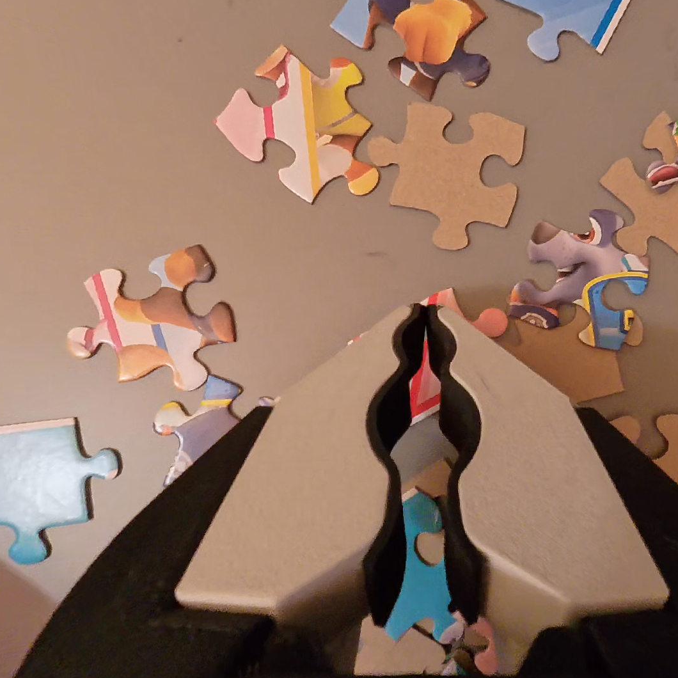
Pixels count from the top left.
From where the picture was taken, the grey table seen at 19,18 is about 18.5 cm away.
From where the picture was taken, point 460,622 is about 15.9 cm away.
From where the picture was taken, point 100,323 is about 17.9 cm away.
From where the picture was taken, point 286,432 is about 9.3 cm away.
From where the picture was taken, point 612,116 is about 16.0 cm away.
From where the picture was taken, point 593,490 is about 7.2 cm away.
